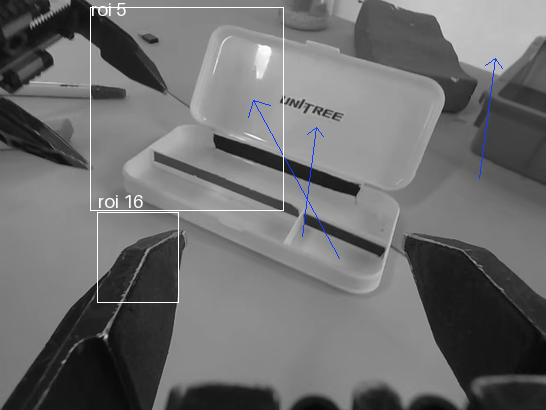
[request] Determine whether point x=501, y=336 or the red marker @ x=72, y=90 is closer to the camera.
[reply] point x=501, y=336
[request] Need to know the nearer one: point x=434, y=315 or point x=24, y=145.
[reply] point x=434, y=315
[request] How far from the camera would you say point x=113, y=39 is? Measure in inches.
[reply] 8.3
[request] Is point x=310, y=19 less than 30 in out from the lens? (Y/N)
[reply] Y.
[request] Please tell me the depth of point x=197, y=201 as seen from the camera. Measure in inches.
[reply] 10.0
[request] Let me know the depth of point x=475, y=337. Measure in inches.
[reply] 2.7
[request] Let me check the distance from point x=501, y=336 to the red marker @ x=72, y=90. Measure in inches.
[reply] 15.8
